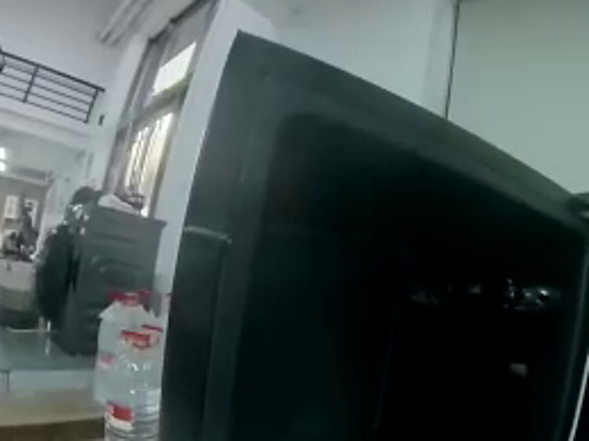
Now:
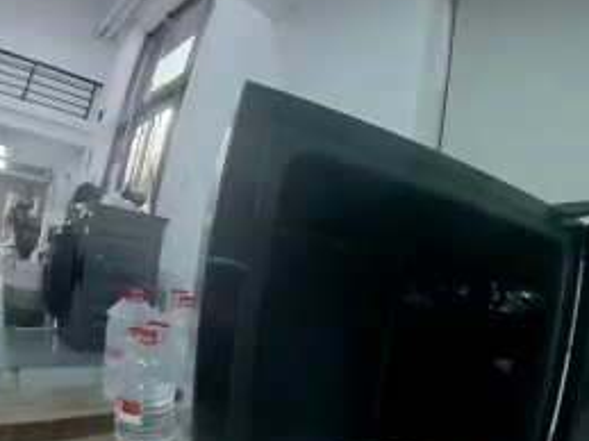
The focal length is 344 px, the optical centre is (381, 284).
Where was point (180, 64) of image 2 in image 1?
[181, 70]
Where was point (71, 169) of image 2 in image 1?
[71, 172]
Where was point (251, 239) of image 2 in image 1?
[235, 208]
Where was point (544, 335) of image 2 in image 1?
[563, 335]
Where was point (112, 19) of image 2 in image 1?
[115, 24]
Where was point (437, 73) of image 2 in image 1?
[440, 77]
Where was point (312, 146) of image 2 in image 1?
[310, 106]
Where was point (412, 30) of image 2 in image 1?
[415, 34]
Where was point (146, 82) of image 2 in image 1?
[147, 88]
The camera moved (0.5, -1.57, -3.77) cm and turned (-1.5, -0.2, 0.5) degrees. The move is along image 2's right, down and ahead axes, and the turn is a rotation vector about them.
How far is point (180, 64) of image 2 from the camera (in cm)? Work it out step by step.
Same point in image 1: (181, 70)
Lens distortion: too large to triangulate
Depth by eye: about 401.1 cm
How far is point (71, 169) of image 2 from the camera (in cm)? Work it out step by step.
Same point in image 1: (71, 172)
Lens distortion: too large to triangulate
Depth by eye: about 534.7 cm
